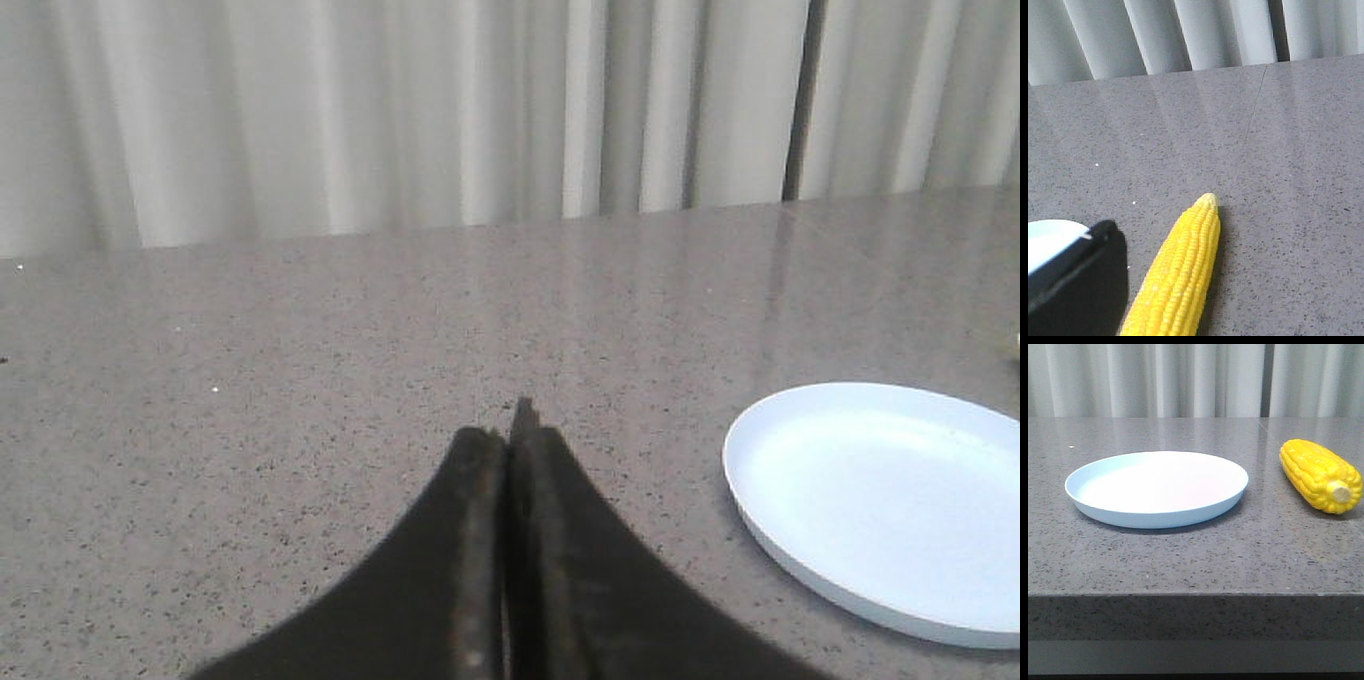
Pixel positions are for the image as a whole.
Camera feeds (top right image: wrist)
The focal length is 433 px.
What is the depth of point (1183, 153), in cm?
54.9
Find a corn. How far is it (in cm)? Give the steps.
Pixel: (1177, 283)
Endpoints: (1150, 268), (1209, 284)
Apparent size = sqrt((1209 - 1150)^2 + (284 - 268)^2) = 61 px
Physical size: about 4.9 cm
Depth = focal length * physical size / apparent size = 433 * 4.9 / 61 = 34.8 cm
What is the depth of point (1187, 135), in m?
0.585
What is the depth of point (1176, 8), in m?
0.721
